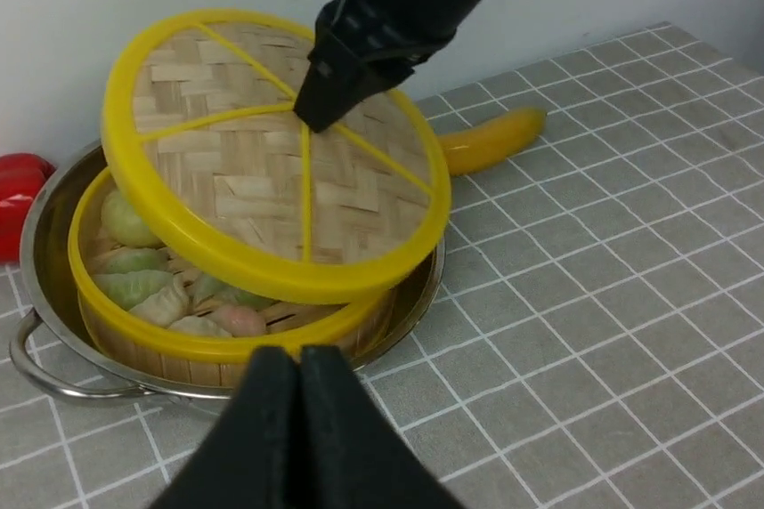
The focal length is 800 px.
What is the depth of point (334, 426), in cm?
9.0
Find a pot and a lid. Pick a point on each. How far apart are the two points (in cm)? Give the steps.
Pot: pixel (45, 267), depth ≈ 50.4 cm
Lid: pixel (302, 212), depth ≈ 41.3 cm
Offset across the image ≈ 16.2 cm
Depth offset = 50.4 - 41.3 = 9.1 cm
Straight-line distance = √(offset across the image² + depth offset²) = √(16.2² + 9.1²) = 18.6 cm
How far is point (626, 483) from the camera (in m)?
0.483
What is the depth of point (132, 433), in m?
0.485
